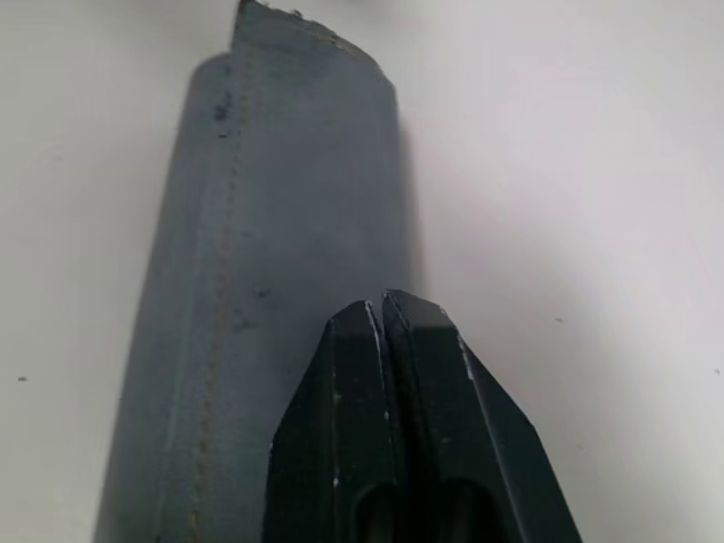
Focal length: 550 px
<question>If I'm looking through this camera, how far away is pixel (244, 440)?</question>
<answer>8.0 centimeters.</answer>
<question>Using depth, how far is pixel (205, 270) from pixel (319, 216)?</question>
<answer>2.6 centimeters.</answer>
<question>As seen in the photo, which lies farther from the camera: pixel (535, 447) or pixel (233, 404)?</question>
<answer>Pixel (233, 404).</answer>
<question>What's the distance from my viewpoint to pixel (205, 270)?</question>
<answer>9.5 centimeters.</answer>
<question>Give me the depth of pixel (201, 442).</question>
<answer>7.9 centimeters.</answer>
